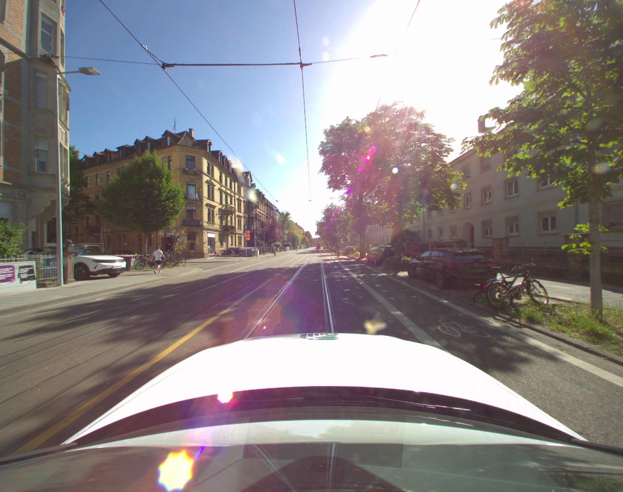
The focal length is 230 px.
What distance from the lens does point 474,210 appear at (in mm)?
22640

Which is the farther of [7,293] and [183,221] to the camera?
[183,221]

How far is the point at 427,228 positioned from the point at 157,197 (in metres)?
31.6

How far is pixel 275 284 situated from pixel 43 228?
17637 mm

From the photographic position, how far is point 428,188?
46.4ft

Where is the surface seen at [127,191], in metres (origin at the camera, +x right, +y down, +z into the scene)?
(-14.07, -3.93, 17.40)

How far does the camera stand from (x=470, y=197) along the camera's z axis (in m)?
23.5

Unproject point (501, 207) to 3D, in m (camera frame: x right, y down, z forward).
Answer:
(15.38, -3.05, 19.31)

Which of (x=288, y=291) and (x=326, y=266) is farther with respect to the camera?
(x=326, y=266)

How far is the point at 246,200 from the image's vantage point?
180ft

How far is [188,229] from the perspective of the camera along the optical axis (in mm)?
32570

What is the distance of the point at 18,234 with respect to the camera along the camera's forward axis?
10214mm

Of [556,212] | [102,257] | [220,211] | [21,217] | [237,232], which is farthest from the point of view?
[237,232]

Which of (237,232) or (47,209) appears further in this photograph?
(237,232)

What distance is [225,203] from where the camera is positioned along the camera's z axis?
41.2m

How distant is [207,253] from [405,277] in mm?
31081

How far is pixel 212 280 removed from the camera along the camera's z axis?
34.8 ft

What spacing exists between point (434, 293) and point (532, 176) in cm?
396

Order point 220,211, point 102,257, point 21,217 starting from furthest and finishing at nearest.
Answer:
point 220,211 > point 21,217 > point 102,257

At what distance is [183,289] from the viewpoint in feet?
28.2

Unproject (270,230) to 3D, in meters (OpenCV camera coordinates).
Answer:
(-11.72, -3.63, 60.60)

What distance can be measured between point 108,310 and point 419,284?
998 cm

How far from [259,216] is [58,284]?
49793mm
